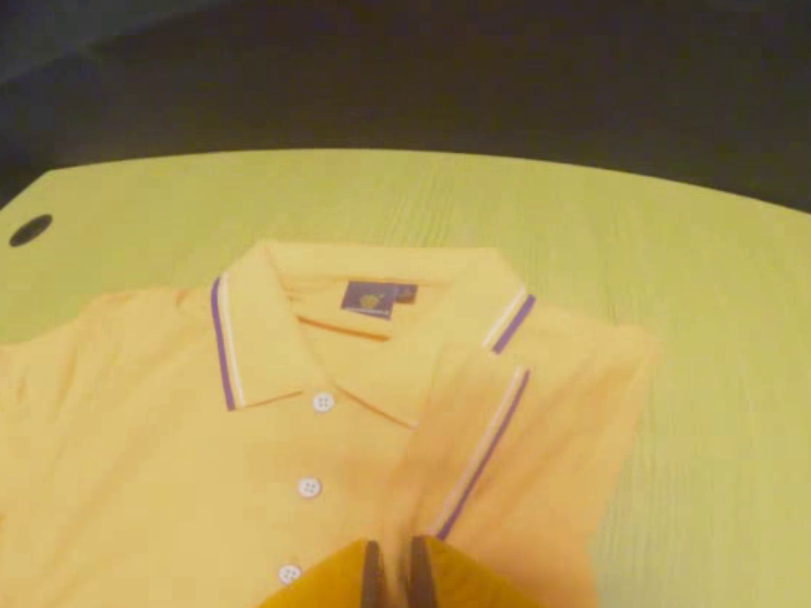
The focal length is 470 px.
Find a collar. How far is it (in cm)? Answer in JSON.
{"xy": [270, 364], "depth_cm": 22.7}
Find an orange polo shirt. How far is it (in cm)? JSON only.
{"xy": [328, 401], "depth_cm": 21.1}
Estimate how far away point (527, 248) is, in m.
0.293
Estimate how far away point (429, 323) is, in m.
0.244
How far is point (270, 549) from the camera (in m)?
0.162
